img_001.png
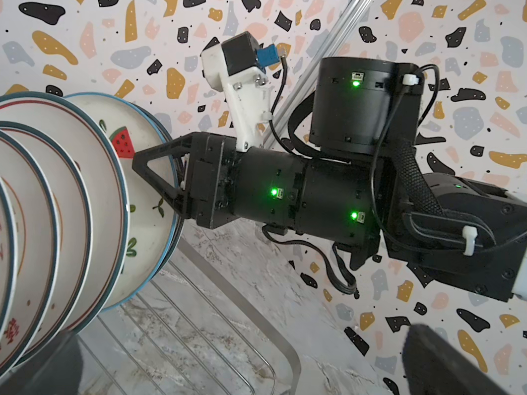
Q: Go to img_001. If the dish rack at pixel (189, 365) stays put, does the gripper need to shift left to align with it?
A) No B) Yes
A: B
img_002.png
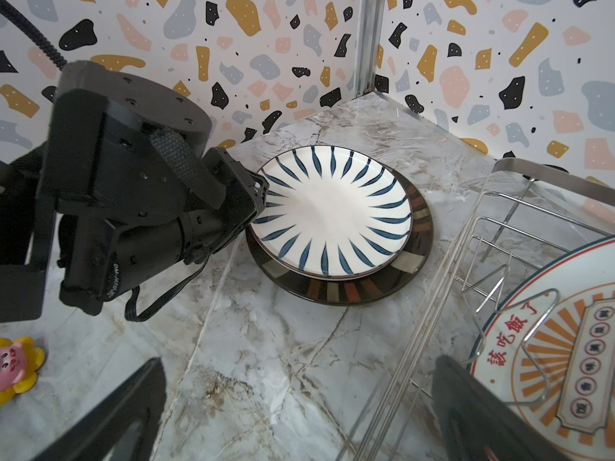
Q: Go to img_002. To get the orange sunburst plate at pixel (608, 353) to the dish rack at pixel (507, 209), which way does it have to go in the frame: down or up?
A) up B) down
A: A
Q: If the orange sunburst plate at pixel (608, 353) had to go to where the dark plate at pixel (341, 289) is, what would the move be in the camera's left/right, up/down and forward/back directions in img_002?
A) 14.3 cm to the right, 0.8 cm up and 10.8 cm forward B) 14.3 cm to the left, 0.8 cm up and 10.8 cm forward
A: B
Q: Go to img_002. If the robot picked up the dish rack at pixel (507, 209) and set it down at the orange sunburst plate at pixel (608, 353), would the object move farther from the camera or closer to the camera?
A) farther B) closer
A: B
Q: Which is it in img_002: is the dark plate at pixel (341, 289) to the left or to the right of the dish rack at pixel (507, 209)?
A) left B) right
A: A
